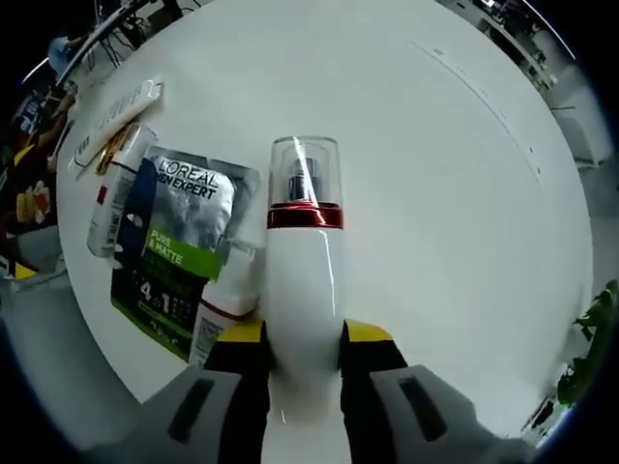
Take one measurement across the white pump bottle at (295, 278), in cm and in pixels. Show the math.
Actual size: about 3.7 cm
Opposite edges: (266, 279), (341, 278)
Size in the image = sqrt((341 - 266)^2 + (279 - 278)^2) = 75 px
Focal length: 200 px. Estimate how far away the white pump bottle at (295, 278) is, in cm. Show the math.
Depth = focal length * actual size / size in the image = 200 * 3.7 / 75 = 9.9 cm
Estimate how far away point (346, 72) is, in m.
0.144
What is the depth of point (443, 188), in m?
0.131
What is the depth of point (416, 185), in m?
0.132
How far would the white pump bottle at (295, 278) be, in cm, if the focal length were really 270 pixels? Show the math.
Depth = focal length * actual size / size in the image = 270 * 3.7 / 75 = 13.3 cm
